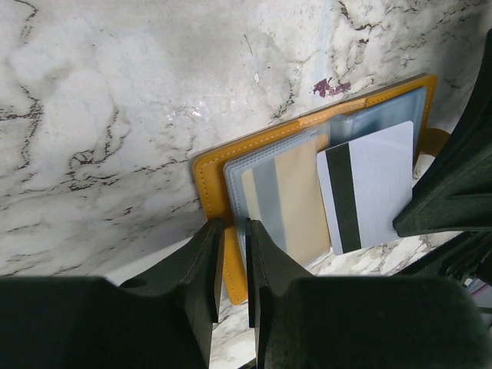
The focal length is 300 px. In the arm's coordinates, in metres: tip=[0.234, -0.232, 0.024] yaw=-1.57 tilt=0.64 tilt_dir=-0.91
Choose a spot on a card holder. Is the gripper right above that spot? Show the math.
Card holder: at (209, 185)
Going straight down, the gripper lands at: (233, 224)
Offset right in the image ≈ -0.009 m
Offset up in the image ≈ 0.022 m
Image right, in the arm's axes = (cos(yaw), sin(yaw)) = (cos(-1.57), sin(-1.57)) = (0.001, -1.000)
Image up, in the arm's axes = (-sin(yaw), cos(yaw)) = (1.000, 0.001)
Move = offset right * image right + offset up * image up = -0.009 * (0.001, -1.000) + 0.022 * (1.000, 0.001) = (0.022, 0.009) m
Target = tip + move = (0.234, -0.232) + (0.022, 0.009) = (0.256, -0.223) m
Distance to move = sqrt(0.022^2 + 0.009^2) = 0.024 m
Lined up (within 0.02 m)? 0.024 >= 0.02, so no
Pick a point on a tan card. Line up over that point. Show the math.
Tan card: at (300, 200)
Going straight down, the gripper lands at: (233, 224)
Offset right in the image ≈ 0.042 m
Offset up in the image ≈ 0.001 m
Image right, in the arm's axes = (cos(yaw), sin(yaw)) = (cos(-1.57), sin(-1.57)) = (0.001, -1.000)
Image up, in the arm's axes = (-sin(yaw), cos(yaw)) = (1.000, 0.001)
Move = offset right * image right + offset up * image up = 0.042 * (0.001, -1.000) + 0.001 * (1.000, 0.001) = (0.001, -0.042) m
Target = tip + move = (0.234, -0.232) + (0.001, -0.042) = (0.235, -0.274) m
Distance to move = sqrt(0.001^2 + (-0.042)^2) = 0.042 m
Already lined up (within 0.02 m)? 0.042 >= 0.02, so no
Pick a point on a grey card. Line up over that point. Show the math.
Grey card: at (377, 177)
Going straight down, the gripper lands at: (233, 224)
Offset right in the image ≈ 0.089 m
Offset up in the image ≈ 0.009 m
Image right, in the arm's axes = (cos(yaw), sin(yaw)) = (cos(-1.57), sin(-1.57)) = (0.001, -1.000)
Image up, in the arm's axes = (-sin(yaw), cos(yaw)) = (1.000, 0.001)
Move = offset right * image right + offset up * image up = 0.089 * (0.001, -1.000) + 0.009 * (1.000, 0.001) = (0.009, -0.089) m
Target = tip + move = (0.234, -0.232) + (0.009, -0.089) = (0.243, -0.321) m
Distance to move = sqrt(0.009^2 + (-0.089)^2) = 0.089 m
Already lined up (within 0.02 m)? 0.089 >= 0.02, so no
